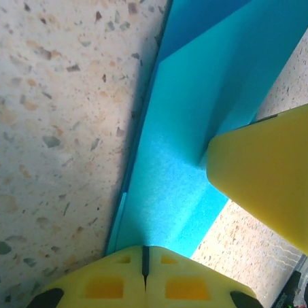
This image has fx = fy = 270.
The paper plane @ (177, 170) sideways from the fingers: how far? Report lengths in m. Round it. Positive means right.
0.01

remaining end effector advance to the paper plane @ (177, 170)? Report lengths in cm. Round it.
2

